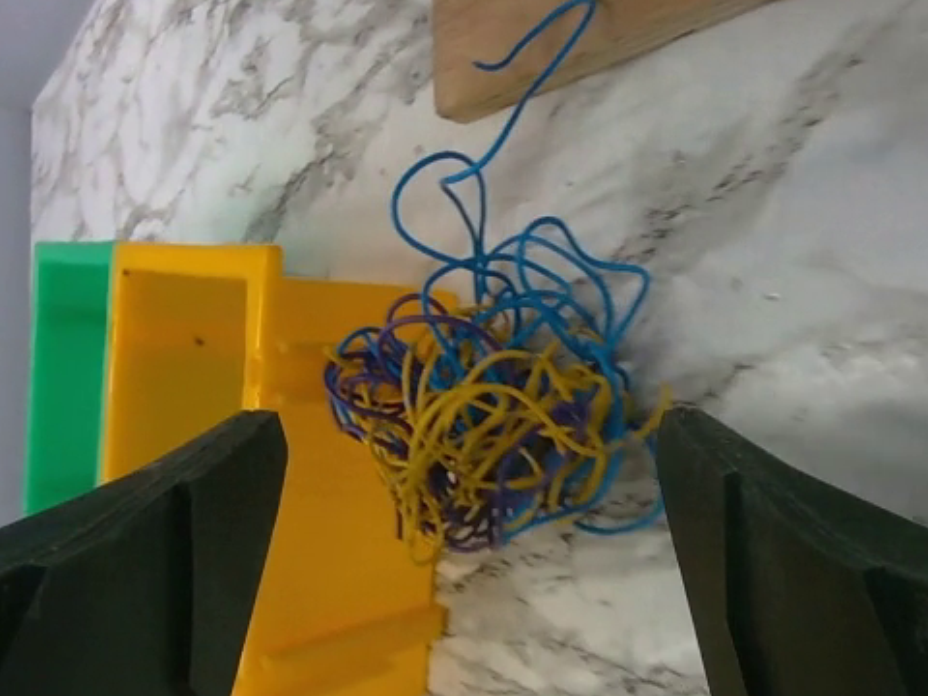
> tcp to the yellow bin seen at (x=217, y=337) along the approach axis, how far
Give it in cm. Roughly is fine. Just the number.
11
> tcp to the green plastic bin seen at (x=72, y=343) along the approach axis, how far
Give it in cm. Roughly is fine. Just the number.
16
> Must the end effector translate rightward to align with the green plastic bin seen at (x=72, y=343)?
No.
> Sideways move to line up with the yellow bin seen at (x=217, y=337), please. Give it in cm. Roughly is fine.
left 11
